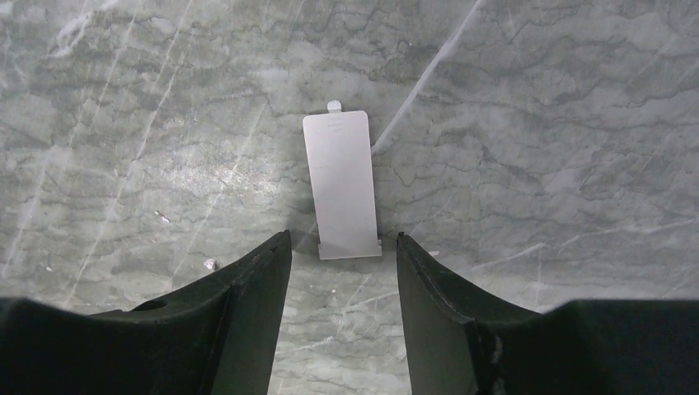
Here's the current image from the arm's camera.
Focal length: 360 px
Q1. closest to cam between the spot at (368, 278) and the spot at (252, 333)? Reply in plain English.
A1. It's the spot at (252, 333).

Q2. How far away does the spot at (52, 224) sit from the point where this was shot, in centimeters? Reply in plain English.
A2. Close to 15.2 cm.

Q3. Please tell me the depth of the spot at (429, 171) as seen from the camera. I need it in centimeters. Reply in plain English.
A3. Close to 14.0 cm.

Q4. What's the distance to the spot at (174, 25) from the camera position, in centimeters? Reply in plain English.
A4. 12.1 cm from the camera.

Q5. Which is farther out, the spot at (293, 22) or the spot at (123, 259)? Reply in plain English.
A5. The spot at (123, 259) sits farther back.

